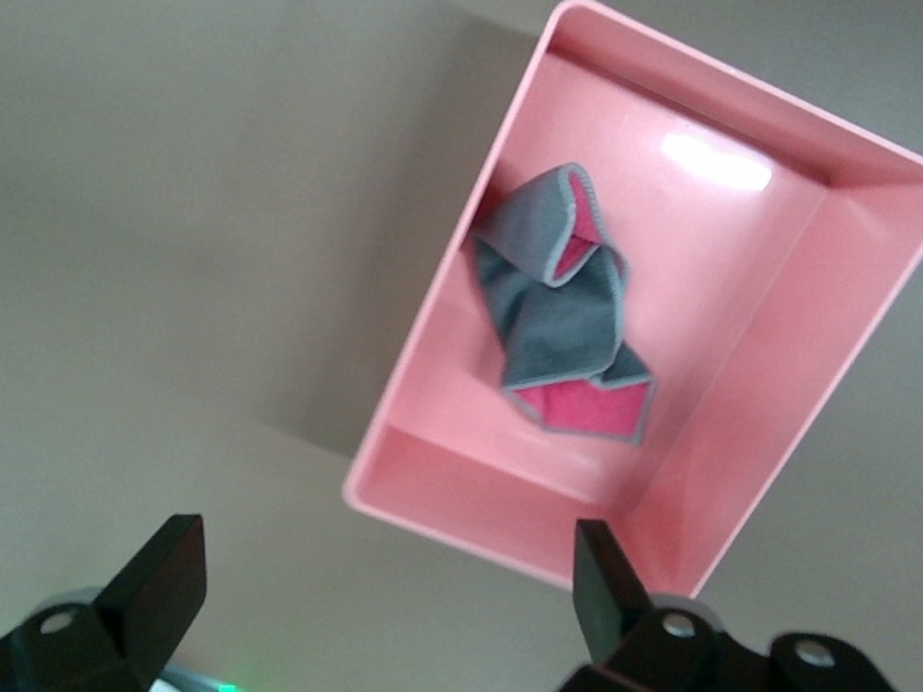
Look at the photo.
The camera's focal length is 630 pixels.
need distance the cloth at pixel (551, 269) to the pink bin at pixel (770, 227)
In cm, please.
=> approximately 17.6 centimetres
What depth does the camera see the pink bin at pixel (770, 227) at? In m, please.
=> approximately 0.429 metres
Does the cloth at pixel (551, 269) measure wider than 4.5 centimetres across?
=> yep
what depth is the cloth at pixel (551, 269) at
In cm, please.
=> approximately 37.0 centimetres
